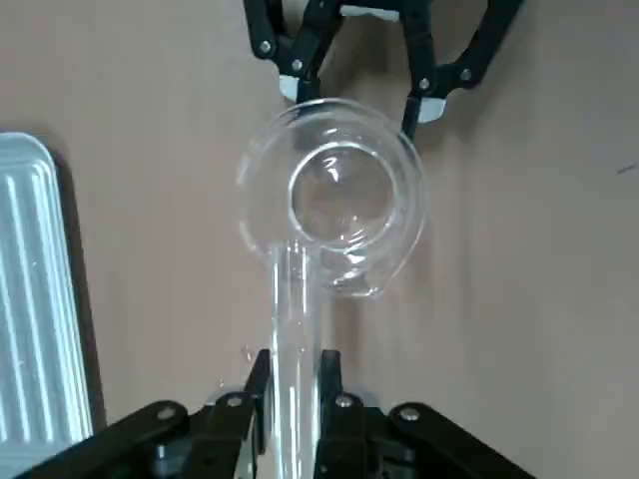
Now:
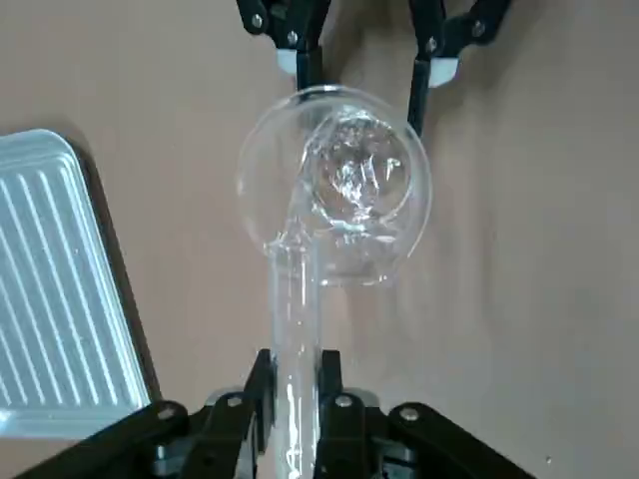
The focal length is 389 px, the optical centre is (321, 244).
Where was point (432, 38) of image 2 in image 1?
[425, 79]
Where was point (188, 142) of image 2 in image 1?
[174, 159]
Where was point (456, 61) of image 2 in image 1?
[444, 102]
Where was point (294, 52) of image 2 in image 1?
[296, 79]
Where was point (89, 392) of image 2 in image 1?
[20, 423]
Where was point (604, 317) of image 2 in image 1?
[566, 354]
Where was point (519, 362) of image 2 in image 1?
[488, 398]
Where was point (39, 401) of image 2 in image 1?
out of view
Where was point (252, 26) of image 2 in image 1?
[260, 51]
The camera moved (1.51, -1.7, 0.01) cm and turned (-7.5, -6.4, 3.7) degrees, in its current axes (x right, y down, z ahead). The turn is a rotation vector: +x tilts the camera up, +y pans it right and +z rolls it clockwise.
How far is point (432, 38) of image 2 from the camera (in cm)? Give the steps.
Match in image 1: (425, 79)
Lens distortion: small
Corrected for the turn = (425, 79) rotated by (7.5, 6.4, -3.7) degrees = (469, -2)
Parallax in y = -2 - 38 = -40 px
Pixels from centre = -2 - 244 = -246 px
Depth = (focal length × move down - pixels from centre × move ahead) / parallax = (389 × (-1.7) - (-246) × 0.01) / (-40) = (-661.3 - (-2.46)) / (-40) = -658.84 / (-40) = 16.5 cm
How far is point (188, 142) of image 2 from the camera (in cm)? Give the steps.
Match in image 1: (174, 159)
Lens distortion: small
Corrected for the turn = (174, 159) rotated by (7.5, 6.4, -3.7) degrees = (211, 116)
Parallax in y = 116 - 142 = -26 px
Pixels from centre = 116 - 244 = -128 px
Depth = (focal length × move down - pixels from centre × move ahead) / parallax = (389 × (-1.7) - (-128) × 0.01) / (-26) = (-661.3 - (-1.28)) / (-26) = -660.02 / (-26) = 25.4 cm
